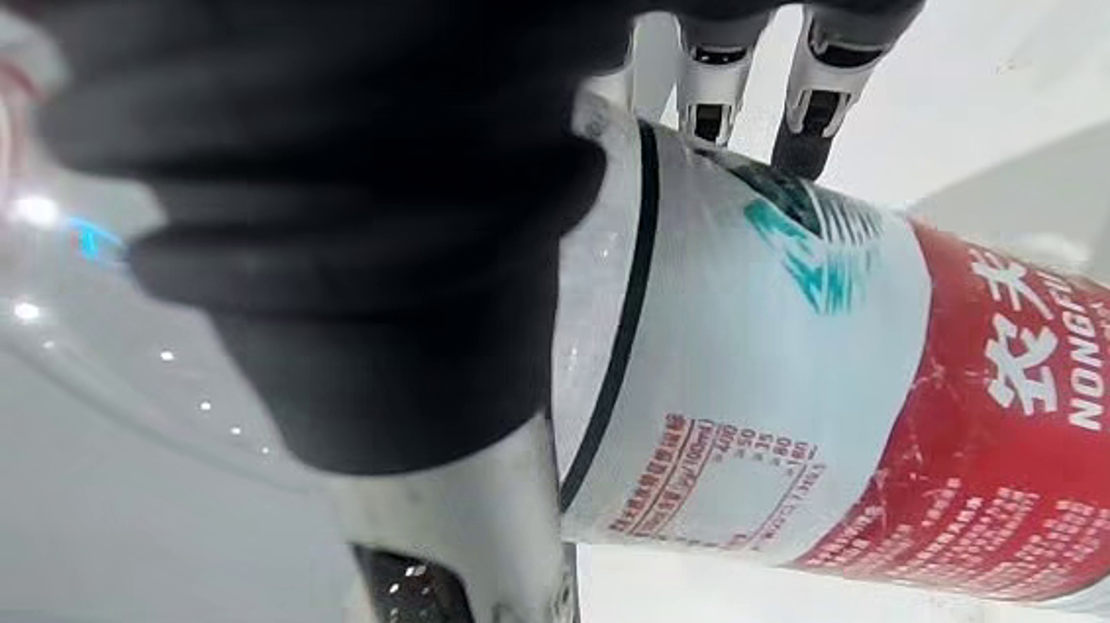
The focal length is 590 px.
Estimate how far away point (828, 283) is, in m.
0.091
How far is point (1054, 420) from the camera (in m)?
0.108
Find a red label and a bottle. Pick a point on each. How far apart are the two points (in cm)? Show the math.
Red label: at (1026, 473), depth ~ 10.8 cm
Bottle: at (812, 383), depth ~ 9.3 cm
Offset in the image plane ~ 4.7 cm
Depth offset = 10.8 - 9.3 = 1.5 cm
Straight-line distance = sqrt(offset in the image plane**2 + depth offset**2) = sqrt(4.7**2 + 1.5**2) = 4.9 cm
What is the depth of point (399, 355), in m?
0.057
